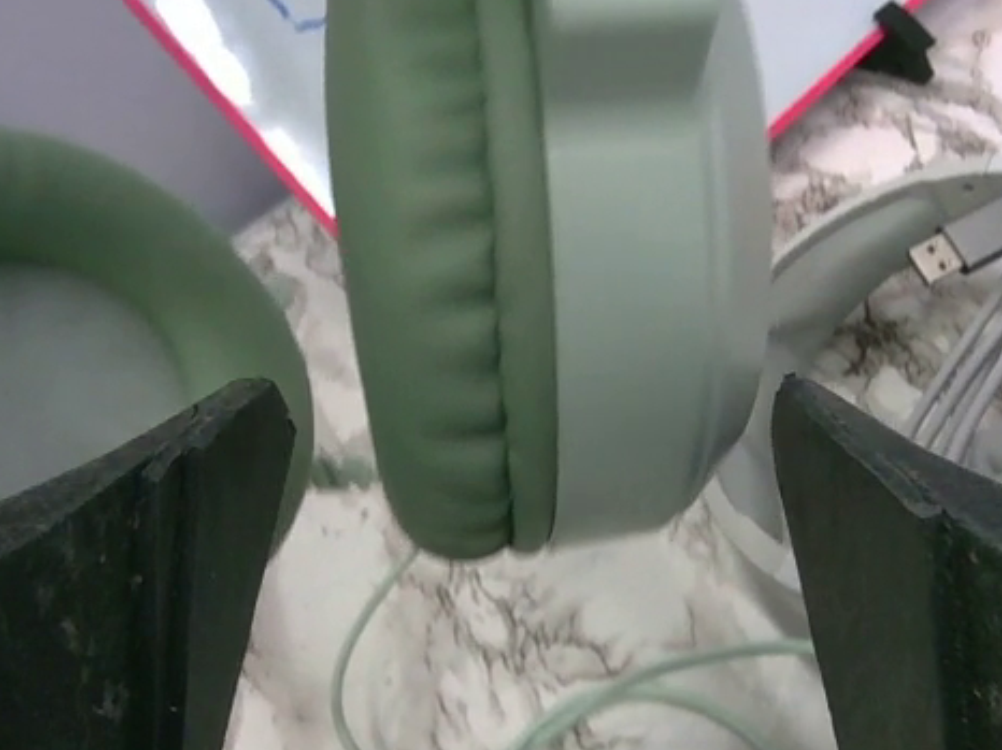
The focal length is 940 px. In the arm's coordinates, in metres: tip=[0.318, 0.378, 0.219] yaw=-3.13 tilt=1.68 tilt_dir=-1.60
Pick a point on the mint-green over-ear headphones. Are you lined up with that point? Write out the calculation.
Mint-green over-ear headphones: at (549, 145)
Spot straight below the gripper: (525, 399)
Error right in the picture ≈ 0.024 m
Error up in the picture ≈ -0.011 m (as if seen from straight overhead; perspective puts the point's pixel above the landing spot)
Picture right, in the arm's axes = (cos(yaw), sin(yaw)) = (cos(-3.13), sin(-3.13)) = (-1.000, -0.012)
Picture up, in the arm's axes = (-sin(yaw), cos(yaw)) = (0.012, -1.000)
Move = error right * picture right + error up * picture up = 0.024 * (-1.000, -0.012) + (-0.011) * (0.012, -1.000) = (-0.024, 0.011) m
New position = tip + move = (0.318, 0.378) + (-0.024, 0.011) = (0.294, 0.389) m
Distance to move = sqrt((-0.024)^2 + 0.011^2) = 0.026 m
Lined up (within 0.02 m)? 0.026 >= 0.02, so no
